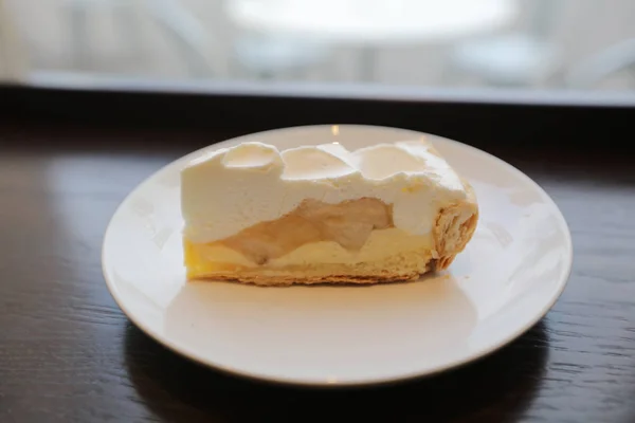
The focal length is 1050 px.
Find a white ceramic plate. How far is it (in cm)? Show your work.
Position in the image: (344, 313)
Edge pixels: (112, 294), (569, 269)
Span in the image = sqrt((569 - 112)^2 + (294 - 269)^2) = 458 px
Real span ≈ 17.6 cm
Depth = focal length * real span / span in the image = 1050 * 17.6 / 458 = 40.3 cm
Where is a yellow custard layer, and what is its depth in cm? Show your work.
Position in the image: (314, 255)
Edge pixels: (185, 263), (433, 246)
Span in the image = sqrt((433 - 185)^2 + (263 - 246)^2) = 249 px
Real span ≈ 10.1 cm
Depth = focal length * real span / span in the image = 1050 * 10.1 / 249 = 42.6 cm
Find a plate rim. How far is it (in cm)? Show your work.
Position in the image: (361, 381)
Edge pixels: (107, 286), (570, 273)
Span in the image = sqrt((570 - 107)^2 + (286 - 273)^2) = 463 px
Real span ≈ 15.9 cm
Depth = focal length * real span / span in the image = 1050 * 15.9 / 463 = 36.1 cm
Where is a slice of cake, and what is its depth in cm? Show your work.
Position in the image: (323, 213)
Edge pixels: (183, 215), (477, 210)
Span in the image = sqrt((477 - 183)^2 + (215 - 210)^2) = 294 px
Real span ≈ 11.9 cm
Depth = focal length * real span / span in the image = 1050 * 11.9 / 294 = 42.5 cm
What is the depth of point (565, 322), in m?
0.403
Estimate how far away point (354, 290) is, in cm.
41.7
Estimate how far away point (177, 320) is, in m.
0.390
